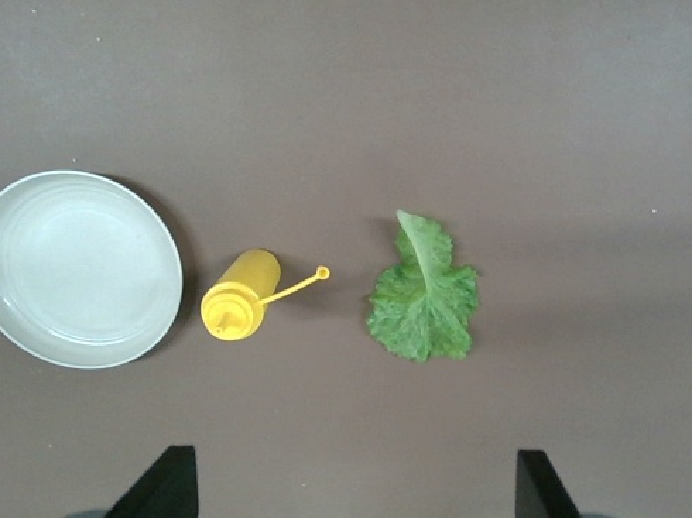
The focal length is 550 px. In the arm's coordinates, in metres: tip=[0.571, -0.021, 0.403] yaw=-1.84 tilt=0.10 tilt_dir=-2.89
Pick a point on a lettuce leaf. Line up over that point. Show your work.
Lettuce leaf: at (424, 299)
Going straight down, the gripper lands at: (362, 241)
Error right in the picture ~ 0.060 m
Error up in the picture ~ -0.057 m
Picture right, in the arm's axes = (cos(yaw), sin(yaw)) = (cos(-1.84), sin(-1.84)) = (-0.266, -0.964)
Picture up, in the arm's axes = (-sin(yaw), cos(yaw)) = (0.964, -0.266)
Move = error right * picture right + error up * picture up = 0.060 * (-0.266, -0.964) + (-0.057) * (0.964, -0.266) = (-0.071, -0.043) m
New position = tip + move = (0.571, -0.021) + (-0.071, -0.043) = (0.500, -0.064) m
Length of the move = sqrt((-0.071)**2 + (-0.043)**2) = 0.083 m
Lined up before the move (within 0.02 m)? 0.083 >= 0.02, so no
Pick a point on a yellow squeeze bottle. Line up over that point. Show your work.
Yellow squeeze bottle: at (232, 309)
Going straight down, the gripper lands at: (362, 241)
Error right in the picture ~ -0.098 m
Error up in the picture ~ -0.025 m
Picture right, in the arm's axes = (cos(yaw), sin(yaw)) = (cos(-1.84), sin(-1.84)) = (-0.266, -0.964)
Picture up, in the arm's axes = (-sin(yaw), cos(yaw)) = (0.964, -0.266)
Move = error right * picture right + error up * picture up = -0.098 * (-0.266, -0.964) + (-0.025) * (0.964, -0.266) = (0.002, 0.101) m
New position = tip + move = (0.571, -0.021) + (0.002, 0.101) = (0.573, 0.080) m
Length of the move = sqrt(0.002**2 + 0.101**2) = 0.101 m
Lined up before the move (within 0.02 m)? 0.101 >= 0.02, so no
